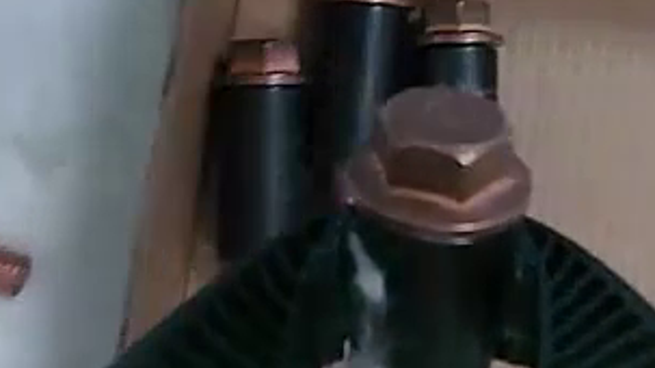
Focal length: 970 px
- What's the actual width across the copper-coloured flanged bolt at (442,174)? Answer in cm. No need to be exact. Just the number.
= 2
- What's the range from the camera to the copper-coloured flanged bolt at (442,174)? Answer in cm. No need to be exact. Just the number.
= 11
